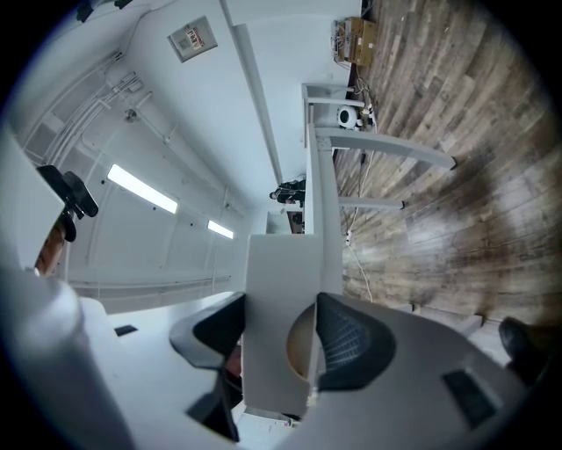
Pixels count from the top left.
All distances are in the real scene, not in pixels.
the spot at (378, 206) / the spot at (268, 175) distance	9.9 feet
depth to the spot at (310, 295)	0.3 feet
depth at the spot at (295, 130)	6.9 feet
